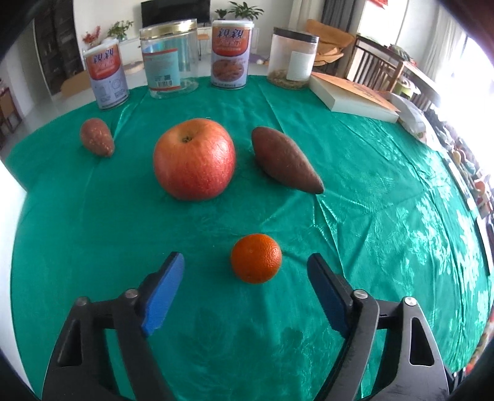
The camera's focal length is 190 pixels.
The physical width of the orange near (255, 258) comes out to 1.3 in.
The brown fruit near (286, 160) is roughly 1.5 in across.
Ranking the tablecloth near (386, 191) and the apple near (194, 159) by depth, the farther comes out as the tablecloth.
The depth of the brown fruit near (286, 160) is 6.1 in.
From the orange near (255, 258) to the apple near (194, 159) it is 2.9 in.
